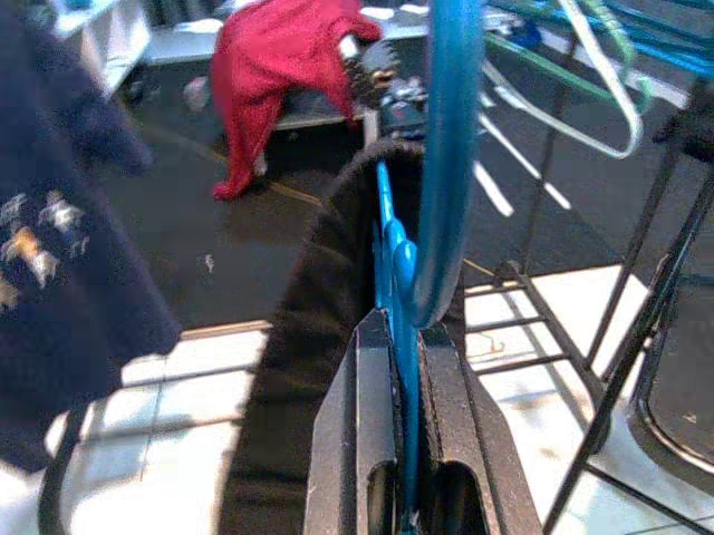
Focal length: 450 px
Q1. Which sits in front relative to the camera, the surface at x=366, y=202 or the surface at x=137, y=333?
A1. surface at x=366, y=202

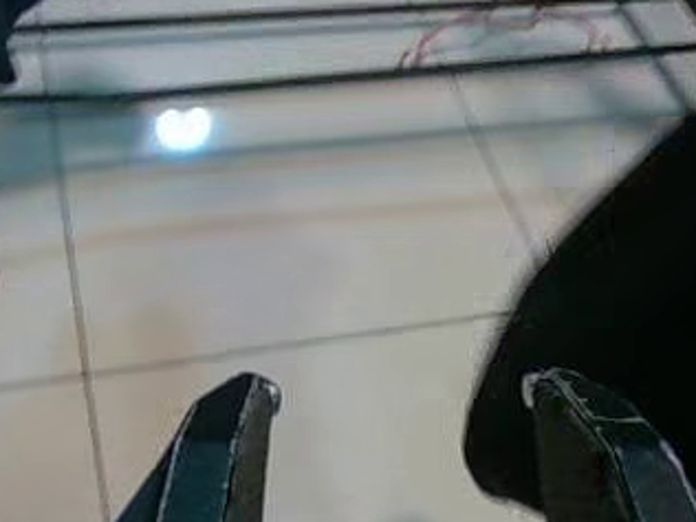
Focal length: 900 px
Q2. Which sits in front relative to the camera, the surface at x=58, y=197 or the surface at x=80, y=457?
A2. surface at x=80, y=457

